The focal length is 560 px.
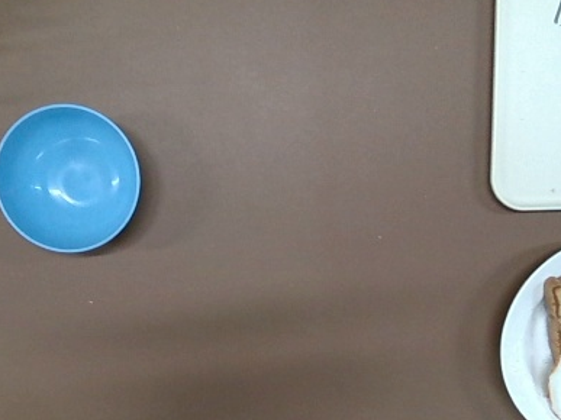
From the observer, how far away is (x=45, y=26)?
0.550 metres

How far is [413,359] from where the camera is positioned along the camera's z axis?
58.1 cm

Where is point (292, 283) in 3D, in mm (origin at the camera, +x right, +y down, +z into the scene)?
(11, 75, 572)

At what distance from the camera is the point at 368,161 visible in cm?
57.3

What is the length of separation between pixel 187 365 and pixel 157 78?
0.954ft

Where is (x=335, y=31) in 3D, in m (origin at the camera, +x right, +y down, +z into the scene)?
(0.052, -0.173, 0.568)

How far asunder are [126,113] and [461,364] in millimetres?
427

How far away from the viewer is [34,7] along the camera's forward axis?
549 mm

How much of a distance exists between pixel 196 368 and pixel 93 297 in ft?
0.423

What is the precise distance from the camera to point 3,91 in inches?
21.62

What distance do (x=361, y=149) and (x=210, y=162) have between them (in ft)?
0.493

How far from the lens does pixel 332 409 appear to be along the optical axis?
0.577 meters

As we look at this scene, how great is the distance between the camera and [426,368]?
58.2 centimetres

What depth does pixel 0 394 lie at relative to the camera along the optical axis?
1.822 feet

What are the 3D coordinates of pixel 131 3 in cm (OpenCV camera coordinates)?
(-14.5, -19.9, 55.5)

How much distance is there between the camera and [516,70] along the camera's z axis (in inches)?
22.78

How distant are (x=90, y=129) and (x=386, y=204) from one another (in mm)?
297
